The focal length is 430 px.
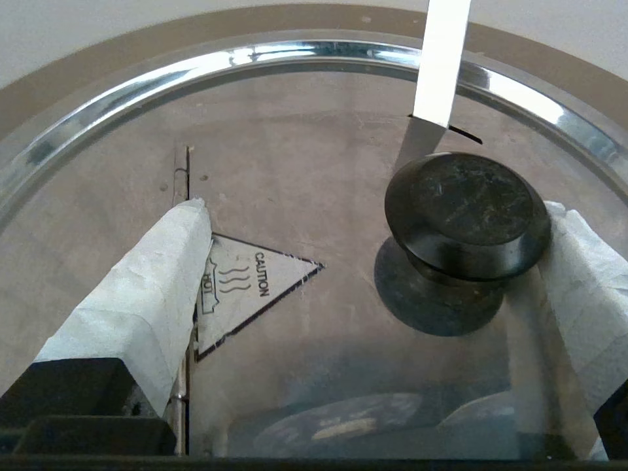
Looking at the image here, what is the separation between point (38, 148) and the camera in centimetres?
15.3

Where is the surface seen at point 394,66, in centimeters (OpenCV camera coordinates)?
(3.7, -7.8, 19.4)

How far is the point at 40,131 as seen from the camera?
0.506ft

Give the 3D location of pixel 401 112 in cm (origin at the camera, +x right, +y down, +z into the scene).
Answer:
(3.7, -5.3, 18.0)

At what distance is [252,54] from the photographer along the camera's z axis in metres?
0.19

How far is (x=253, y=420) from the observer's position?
109 millimetres

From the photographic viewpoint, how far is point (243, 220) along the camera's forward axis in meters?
0.15

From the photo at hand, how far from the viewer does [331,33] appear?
19.9cm

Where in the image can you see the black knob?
[468, 213]

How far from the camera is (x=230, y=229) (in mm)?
150

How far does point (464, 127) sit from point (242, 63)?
3.95 inches

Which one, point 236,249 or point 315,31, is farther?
point 315,31

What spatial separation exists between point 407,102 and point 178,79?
0.321 feet

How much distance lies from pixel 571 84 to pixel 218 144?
16.1cm

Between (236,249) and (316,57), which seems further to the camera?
(316,57)

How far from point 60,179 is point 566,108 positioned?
0.20m

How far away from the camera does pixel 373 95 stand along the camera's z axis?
0.18 metres
